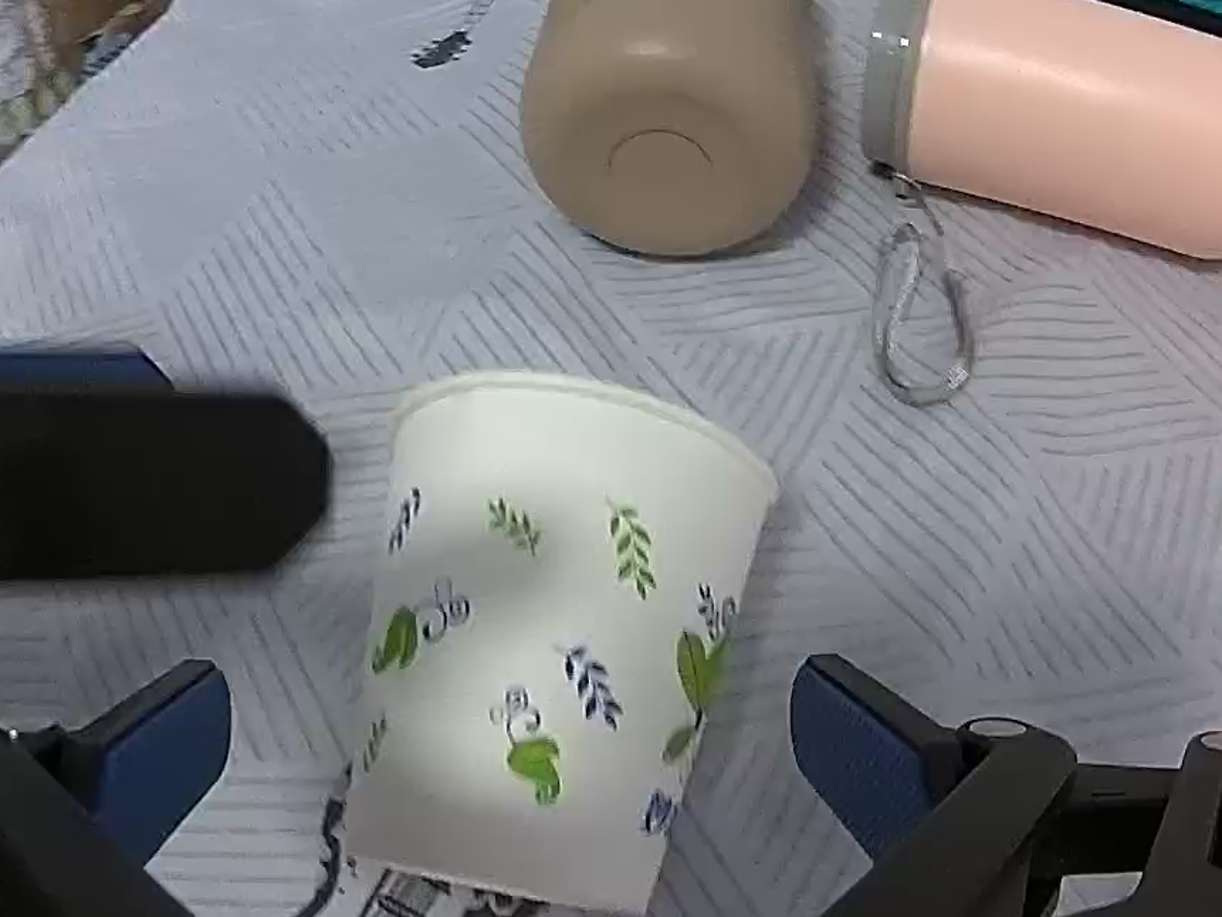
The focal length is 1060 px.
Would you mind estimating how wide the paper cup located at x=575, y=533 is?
I'd say 0.057 metres.
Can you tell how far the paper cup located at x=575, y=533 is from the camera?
0.160 metres, roughly.
